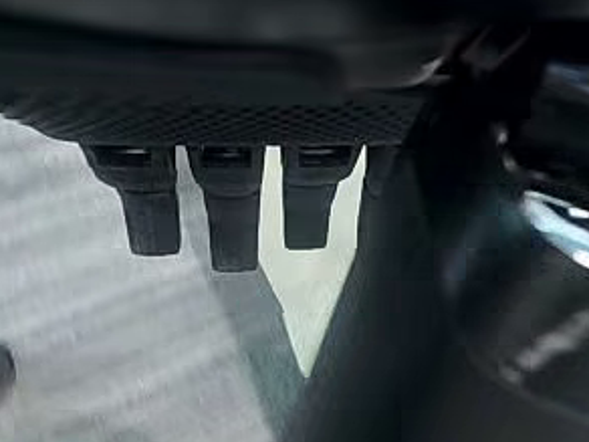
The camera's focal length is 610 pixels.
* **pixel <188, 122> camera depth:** 3.4 inches
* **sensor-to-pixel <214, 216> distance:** 6.1 inches
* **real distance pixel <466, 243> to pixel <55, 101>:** 2.0 inches
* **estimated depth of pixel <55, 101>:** 3.0 inches
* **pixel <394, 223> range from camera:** 2.9 inches
